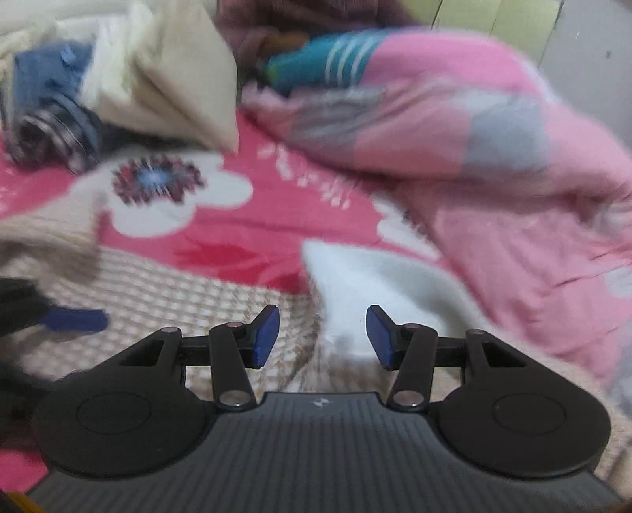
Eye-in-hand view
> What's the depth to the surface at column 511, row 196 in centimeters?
37.3
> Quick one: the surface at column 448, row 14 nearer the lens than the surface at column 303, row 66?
No
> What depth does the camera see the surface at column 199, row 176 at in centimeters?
37.3
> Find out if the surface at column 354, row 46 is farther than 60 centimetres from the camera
No
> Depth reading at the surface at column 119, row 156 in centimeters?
35.8
